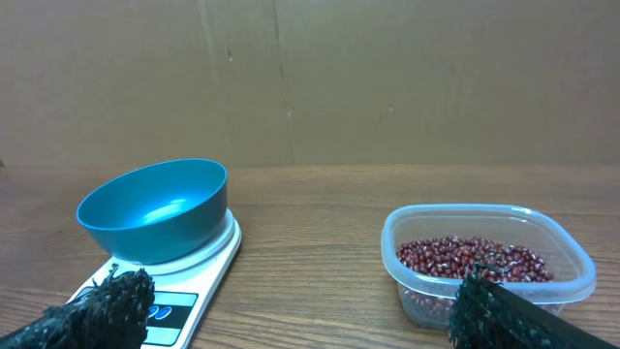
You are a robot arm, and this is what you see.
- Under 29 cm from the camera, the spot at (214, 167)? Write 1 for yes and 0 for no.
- 0
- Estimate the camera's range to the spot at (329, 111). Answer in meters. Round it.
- That's 0.59 m.
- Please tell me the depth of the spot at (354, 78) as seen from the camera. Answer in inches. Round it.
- Maybe 22 in.
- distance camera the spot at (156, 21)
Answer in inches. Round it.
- 23 in from the camera.
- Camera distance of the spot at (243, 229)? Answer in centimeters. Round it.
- Estimated at 46 cm.
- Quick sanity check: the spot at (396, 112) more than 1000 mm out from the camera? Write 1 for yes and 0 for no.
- 0
